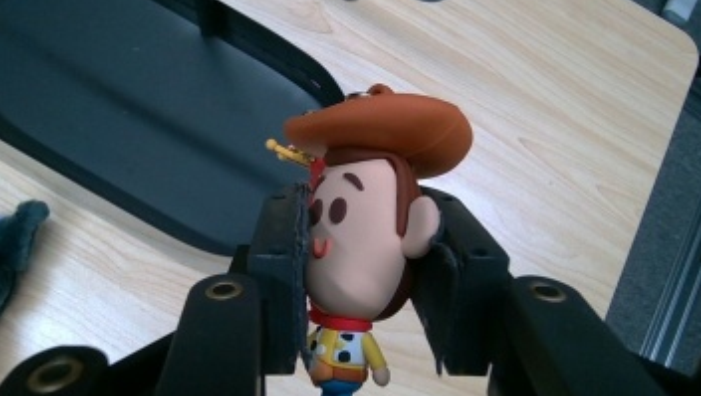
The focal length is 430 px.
In camera coordinates, point (524, 393) has a depth of 2.7 in.
Of point (610, 319) and point (457, 150), the one with the larger depth is point (610, 319).
Taking depth into account, point (74, 126) and point (457, 150) are 11.4 in apart.
